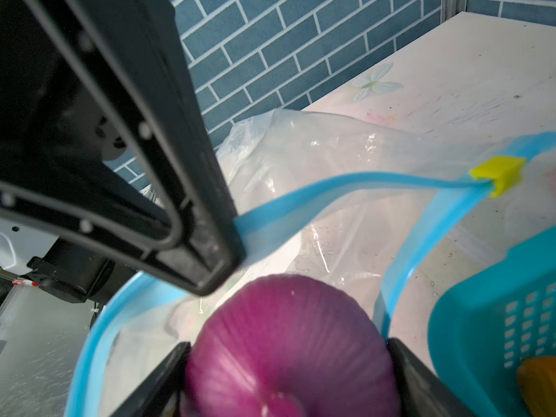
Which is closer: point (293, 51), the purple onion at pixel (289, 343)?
Should be the purple onion at pixel (289, 343).

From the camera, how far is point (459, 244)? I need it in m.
It's roughly 0.227 meters from the lens.

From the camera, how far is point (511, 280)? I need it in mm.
Somewhere near 112 millimeters.

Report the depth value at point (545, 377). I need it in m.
That's 0.130 meters.

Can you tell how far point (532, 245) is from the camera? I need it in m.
0.115 meters from the camera.

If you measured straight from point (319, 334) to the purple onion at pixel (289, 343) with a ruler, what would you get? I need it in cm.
0.9 centimeters or so.

